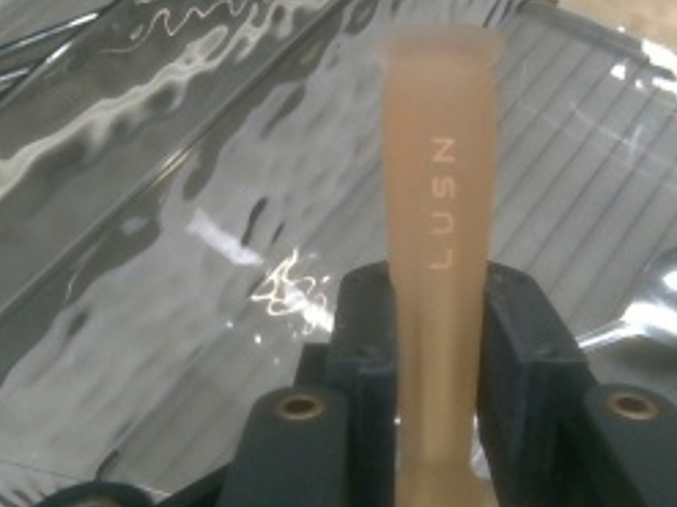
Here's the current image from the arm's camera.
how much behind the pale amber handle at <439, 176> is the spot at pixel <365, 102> 12.4 cm
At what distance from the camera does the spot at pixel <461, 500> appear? 8.0 cm
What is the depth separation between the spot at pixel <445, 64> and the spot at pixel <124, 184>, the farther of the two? 12.9 cm
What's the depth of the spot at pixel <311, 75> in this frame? 16.7 cm
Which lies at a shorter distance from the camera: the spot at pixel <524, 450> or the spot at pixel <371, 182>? the spot at pixel <524, 450>
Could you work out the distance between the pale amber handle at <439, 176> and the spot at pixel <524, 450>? 3.6 cm
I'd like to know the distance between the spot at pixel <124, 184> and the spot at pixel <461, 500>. 16.3 cm
